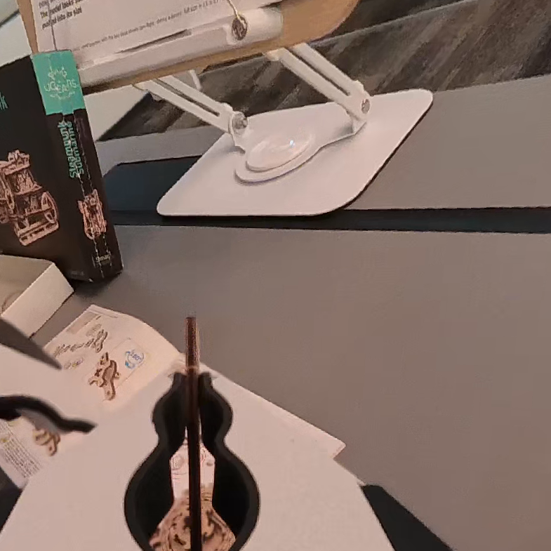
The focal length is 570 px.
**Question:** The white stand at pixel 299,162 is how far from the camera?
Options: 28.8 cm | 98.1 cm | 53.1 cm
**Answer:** 53.1 cm

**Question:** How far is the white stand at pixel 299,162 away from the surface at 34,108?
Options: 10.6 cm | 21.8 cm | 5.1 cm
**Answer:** 21.8 cm

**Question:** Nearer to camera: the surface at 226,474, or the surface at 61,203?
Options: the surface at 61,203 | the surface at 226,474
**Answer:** the surface at 226,474

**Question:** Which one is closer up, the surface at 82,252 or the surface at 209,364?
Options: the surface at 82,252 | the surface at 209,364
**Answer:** the surface at 209,364

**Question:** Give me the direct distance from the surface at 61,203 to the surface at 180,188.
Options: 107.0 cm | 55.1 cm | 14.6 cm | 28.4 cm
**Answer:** 14.6 cm

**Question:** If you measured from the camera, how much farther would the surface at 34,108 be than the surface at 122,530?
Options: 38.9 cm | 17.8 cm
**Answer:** 38.9 cm

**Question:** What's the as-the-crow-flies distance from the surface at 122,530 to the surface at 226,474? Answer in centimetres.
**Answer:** 2.6 cm

